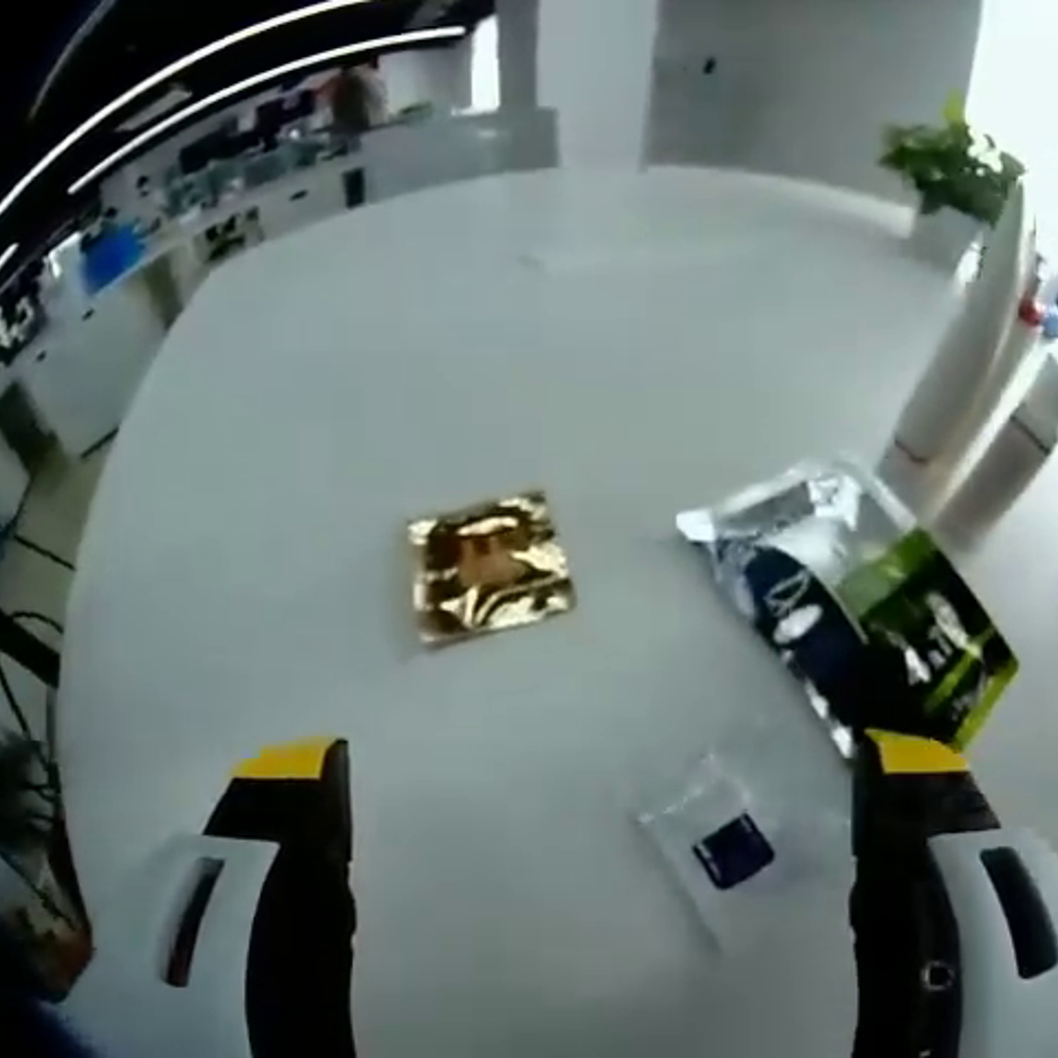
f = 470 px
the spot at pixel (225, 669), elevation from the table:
0.0 cm
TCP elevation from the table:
3.1 cm
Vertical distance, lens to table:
16.2 cm
